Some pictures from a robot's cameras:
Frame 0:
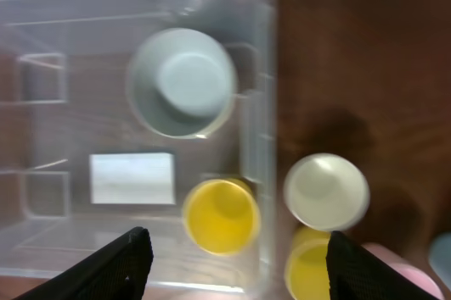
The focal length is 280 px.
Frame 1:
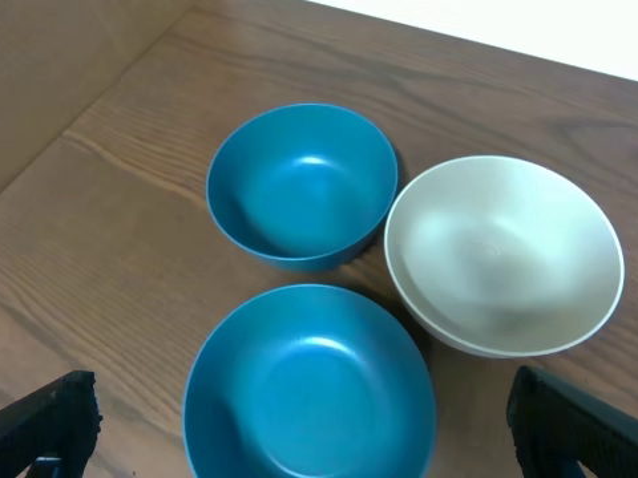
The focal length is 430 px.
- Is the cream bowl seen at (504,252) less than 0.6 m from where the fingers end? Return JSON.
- {"value": true}
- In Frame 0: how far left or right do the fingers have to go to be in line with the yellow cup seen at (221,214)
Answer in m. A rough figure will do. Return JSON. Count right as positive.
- {"right_m": -0.02}
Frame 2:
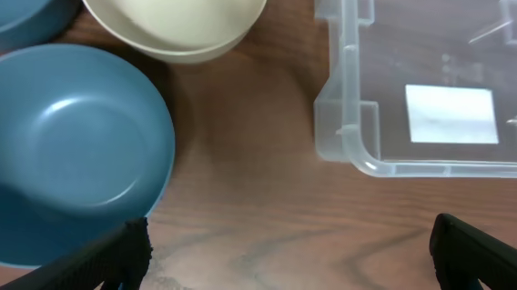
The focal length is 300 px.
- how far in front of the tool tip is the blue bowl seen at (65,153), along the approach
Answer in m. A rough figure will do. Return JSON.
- {"value_m": 0.16}
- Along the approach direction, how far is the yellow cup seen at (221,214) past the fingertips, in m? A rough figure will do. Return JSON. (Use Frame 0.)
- {"value_m": 0.22}
